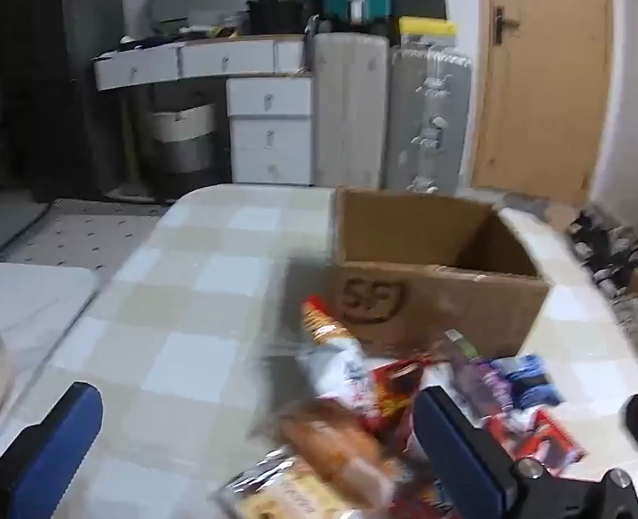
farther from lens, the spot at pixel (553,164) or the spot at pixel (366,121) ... the spot at pixel (553,164)
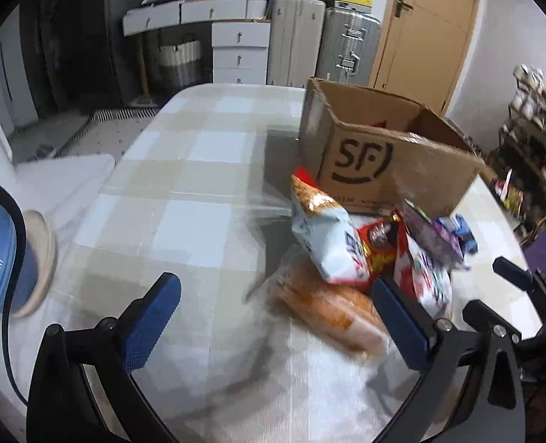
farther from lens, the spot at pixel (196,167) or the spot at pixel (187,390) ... the spot at pixel (196,167)
